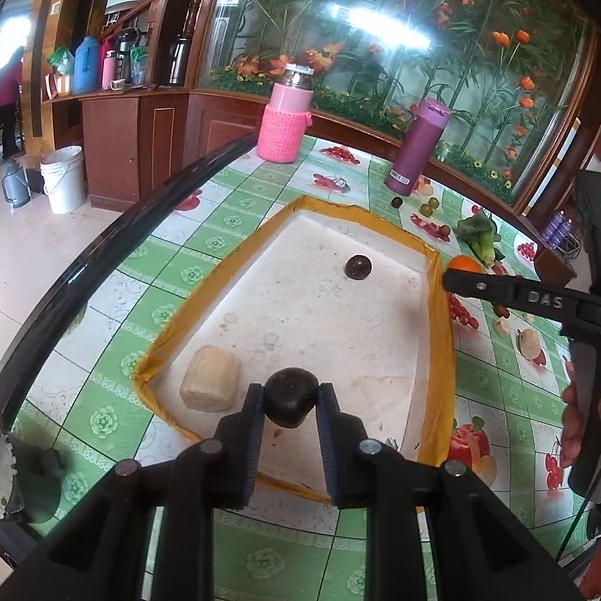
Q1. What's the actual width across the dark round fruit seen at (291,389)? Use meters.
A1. 0.022m

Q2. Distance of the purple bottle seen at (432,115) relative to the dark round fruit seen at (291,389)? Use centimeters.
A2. 55.1cm

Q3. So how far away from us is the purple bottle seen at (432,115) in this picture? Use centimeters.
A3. 37.6cm

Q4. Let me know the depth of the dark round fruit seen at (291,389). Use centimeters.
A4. 11.4cm

